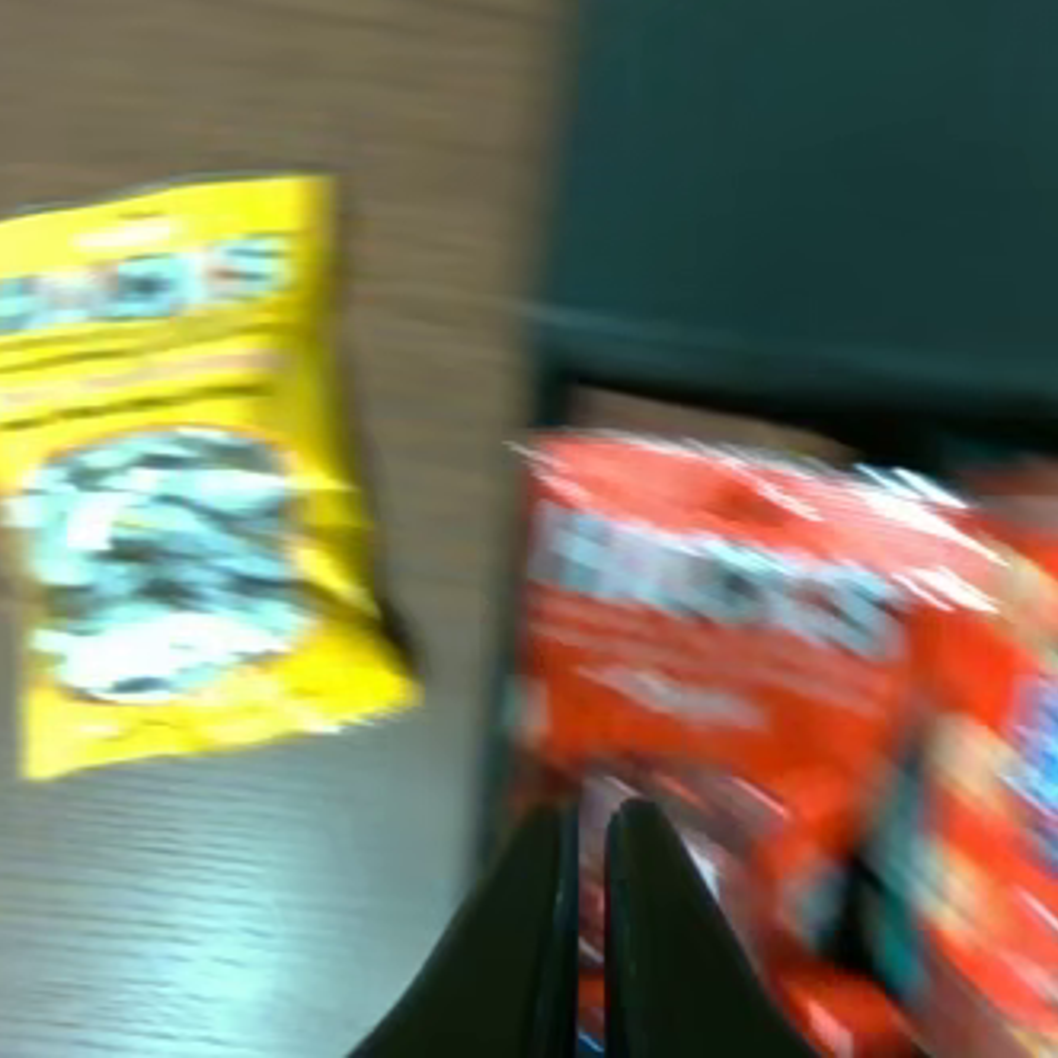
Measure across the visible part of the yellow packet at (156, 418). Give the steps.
True size ≈ 16.4 cm
Edges: (121, 199), (211, 748)
Size in pixels = √((211 - 121)² + (748 - 199)²) = 556 px
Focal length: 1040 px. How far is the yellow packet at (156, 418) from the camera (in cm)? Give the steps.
Distance from the camera = focal length · true size / size in pixels = 1040 · 16.4 / 556 = 30.7 cm
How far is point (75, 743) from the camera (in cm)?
29.1
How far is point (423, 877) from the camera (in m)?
0.312
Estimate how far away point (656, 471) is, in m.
0.252
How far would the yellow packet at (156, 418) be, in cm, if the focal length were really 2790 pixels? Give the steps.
Distance from the camera = focal length · true size / size in pixels = 2790 · 16.4 / 556 = 82.3 cm
